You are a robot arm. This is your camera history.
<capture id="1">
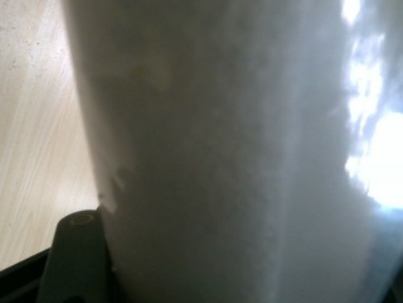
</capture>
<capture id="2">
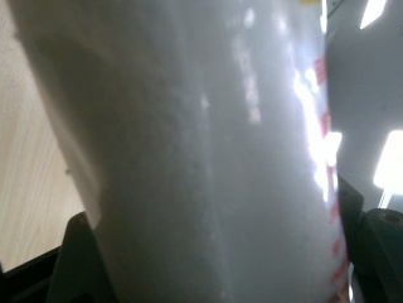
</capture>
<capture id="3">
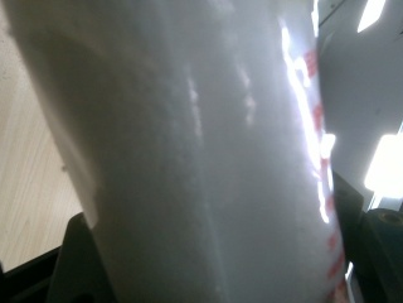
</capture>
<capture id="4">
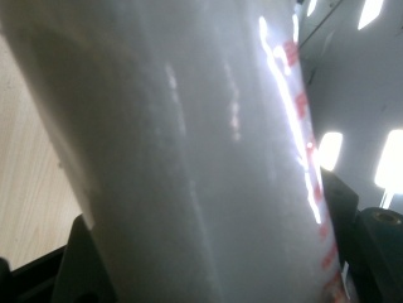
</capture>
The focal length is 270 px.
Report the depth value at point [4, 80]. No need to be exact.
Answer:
5 in
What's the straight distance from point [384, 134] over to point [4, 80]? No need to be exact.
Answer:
75 in
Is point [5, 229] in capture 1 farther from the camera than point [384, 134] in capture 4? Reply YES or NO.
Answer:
NO
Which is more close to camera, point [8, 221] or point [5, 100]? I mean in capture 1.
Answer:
point [5, 100]
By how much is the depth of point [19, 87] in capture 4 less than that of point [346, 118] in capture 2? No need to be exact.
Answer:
60 in
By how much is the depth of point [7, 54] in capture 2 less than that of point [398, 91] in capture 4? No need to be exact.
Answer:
60 in
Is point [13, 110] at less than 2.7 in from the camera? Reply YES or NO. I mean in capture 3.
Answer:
NO
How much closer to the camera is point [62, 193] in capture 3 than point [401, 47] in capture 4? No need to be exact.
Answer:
58 in
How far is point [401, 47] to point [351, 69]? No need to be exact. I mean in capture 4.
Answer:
12 in
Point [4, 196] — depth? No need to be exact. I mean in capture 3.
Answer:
6 in
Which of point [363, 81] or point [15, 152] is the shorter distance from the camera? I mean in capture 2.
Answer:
point [15, 152]
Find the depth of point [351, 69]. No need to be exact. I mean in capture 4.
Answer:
68 in
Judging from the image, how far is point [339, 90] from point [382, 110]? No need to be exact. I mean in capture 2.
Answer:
11 in
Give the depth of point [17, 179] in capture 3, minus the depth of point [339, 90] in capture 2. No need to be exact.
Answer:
-61 in
